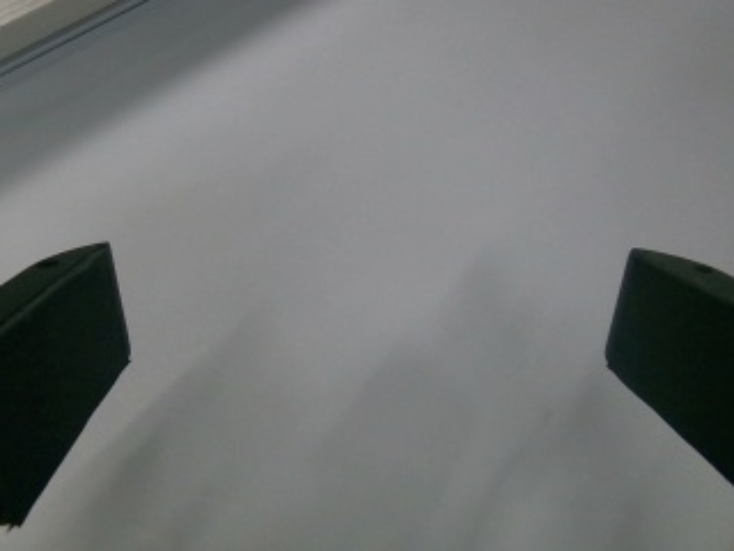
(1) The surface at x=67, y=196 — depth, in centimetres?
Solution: 13.7 centimeters.
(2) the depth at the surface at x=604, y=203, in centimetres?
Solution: 15.8 centimeters.
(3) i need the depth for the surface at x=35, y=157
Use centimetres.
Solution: 14.2 centimeters.
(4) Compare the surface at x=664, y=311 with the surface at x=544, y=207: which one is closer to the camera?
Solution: The surface at x=664, y=311.
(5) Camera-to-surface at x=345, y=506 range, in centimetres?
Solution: 10.6 centimeters.
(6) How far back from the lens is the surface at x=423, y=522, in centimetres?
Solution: 10.7 centimeters.
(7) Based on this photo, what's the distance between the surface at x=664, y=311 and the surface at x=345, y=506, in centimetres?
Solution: 7.2 centimeters.
